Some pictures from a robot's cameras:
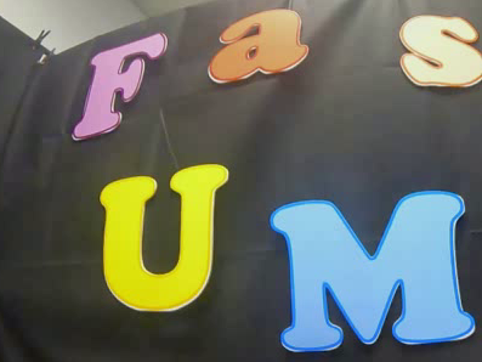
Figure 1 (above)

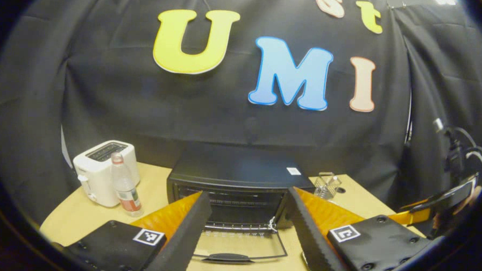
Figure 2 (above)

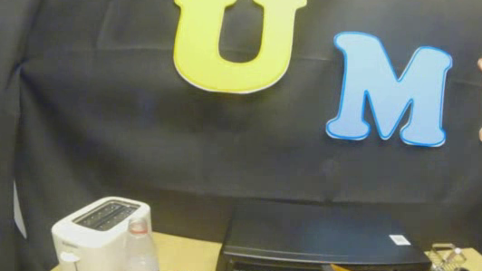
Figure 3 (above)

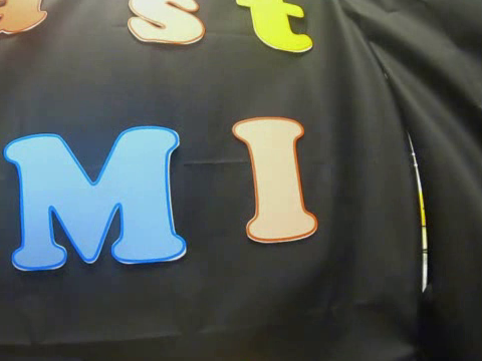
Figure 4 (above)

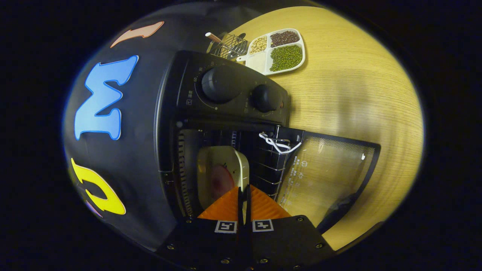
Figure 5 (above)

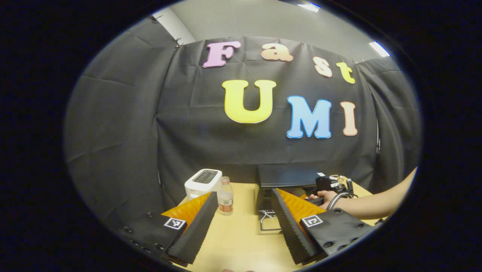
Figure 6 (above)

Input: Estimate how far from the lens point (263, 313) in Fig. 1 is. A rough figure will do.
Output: It's about 72 centimetres away.
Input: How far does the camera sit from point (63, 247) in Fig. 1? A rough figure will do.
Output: It's about 92 centimetres away.
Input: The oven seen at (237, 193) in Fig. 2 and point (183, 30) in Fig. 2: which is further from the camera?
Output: Point (183, 30) in Fig. 2, it's more distant.
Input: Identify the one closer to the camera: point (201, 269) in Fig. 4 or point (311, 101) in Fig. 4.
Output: Looks like point (201, 269) in Fig. 4.
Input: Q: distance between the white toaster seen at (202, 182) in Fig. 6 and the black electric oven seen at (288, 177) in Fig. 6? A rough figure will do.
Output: Roughly 38 centimetres.
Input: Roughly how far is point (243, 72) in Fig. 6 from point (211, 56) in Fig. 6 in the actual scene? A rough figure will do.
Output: Looks like 34 centimetres.
